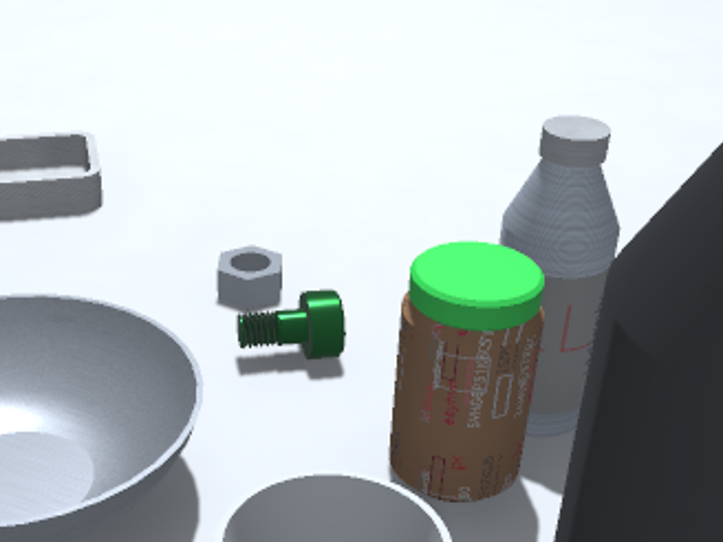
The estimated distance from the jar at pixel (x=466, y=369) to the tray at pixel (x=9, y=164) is 47.7cm.
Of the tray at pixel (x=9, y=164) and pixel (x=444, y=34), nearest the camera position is the tray at pixel (x=9, y=164).
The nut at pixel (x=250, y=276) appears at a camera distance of 66.6cm.
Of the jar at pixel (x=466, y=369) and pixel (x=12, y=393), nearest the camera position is the jar at pixel (x=466, y=369).
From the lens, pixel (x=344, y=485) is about 41.7cm away.
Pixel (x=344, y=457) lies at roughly 55.1cm from the camera.
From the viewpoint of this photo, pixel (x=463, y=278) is 48.8cm away.
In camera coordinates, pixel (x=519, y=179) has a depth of 85.6cm.
